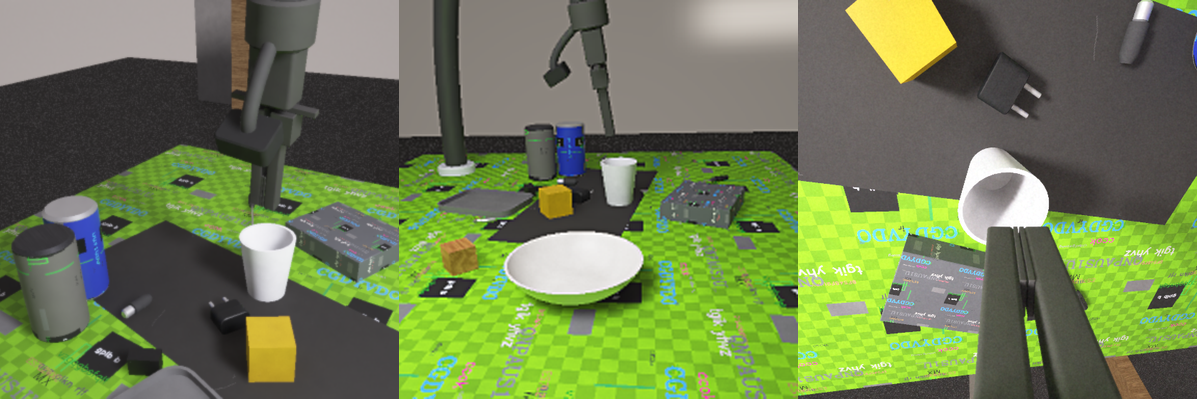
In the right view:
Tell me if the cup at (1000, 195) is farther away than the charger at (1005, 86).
yes
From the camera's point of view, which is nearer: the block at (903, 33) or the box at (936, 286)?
The block, I think.
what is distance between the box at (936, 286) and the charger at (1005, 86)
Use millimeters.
Estimated: 217 mm.
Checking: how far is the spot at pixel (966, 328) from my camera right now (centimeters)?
Estimated at 31.5 cm.
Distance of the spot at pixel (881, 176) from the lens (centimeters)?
It's 23.3 cm away.
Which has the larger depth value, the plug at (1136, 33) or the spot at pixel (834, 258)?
Probably the spot at pixel (834, 258).
